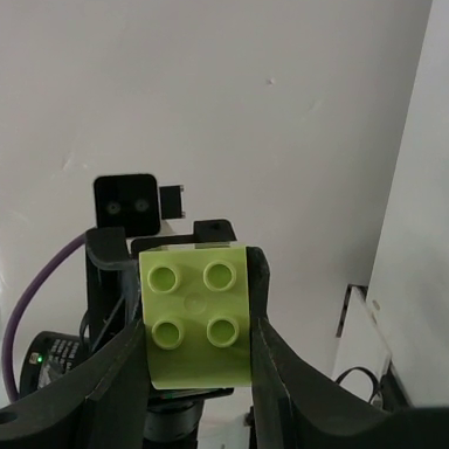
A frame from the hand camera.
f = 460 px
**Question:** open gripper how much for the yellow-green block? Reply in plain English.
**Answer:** Best guess: 3.1 centimetres.

